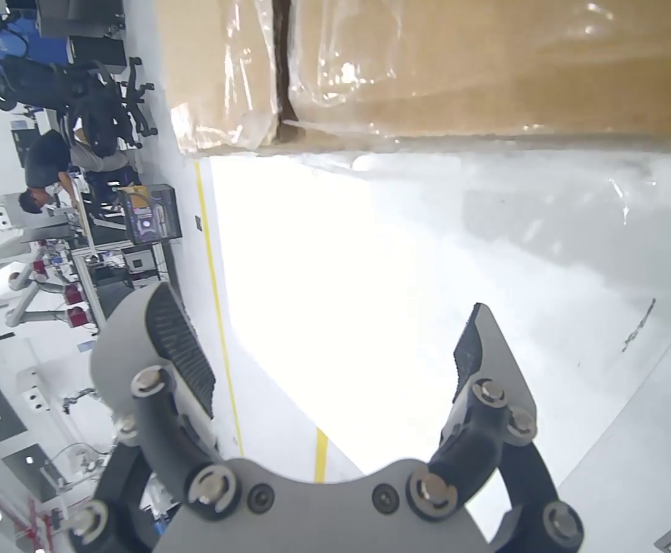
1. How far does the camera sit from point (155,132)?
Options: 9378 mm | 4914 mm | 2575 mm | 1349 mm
2575 mm
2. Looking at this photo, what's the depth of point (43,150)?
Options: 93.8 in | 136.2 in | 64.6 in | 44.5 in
93.8 in
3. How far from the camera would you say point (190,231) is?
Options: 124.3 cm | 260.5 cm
260.5 cm
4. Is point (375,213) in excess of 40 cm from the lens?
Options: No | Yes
No
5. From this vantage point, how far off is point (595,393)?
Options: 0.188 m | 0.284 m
0.188 m
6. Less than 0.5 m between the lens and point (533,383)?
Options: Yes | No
Yes
